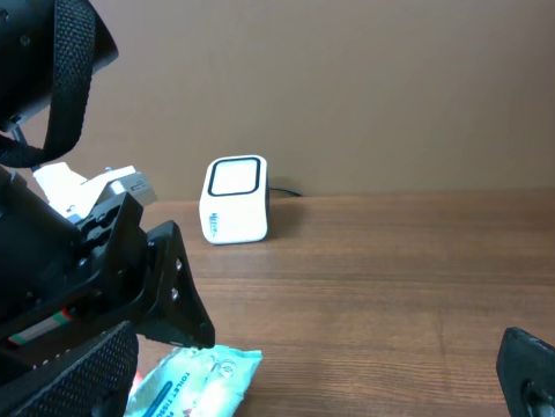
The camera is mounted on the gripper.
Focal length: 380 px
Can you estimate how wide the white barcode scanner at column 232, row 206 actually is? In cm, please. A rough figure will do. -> 9 cm.
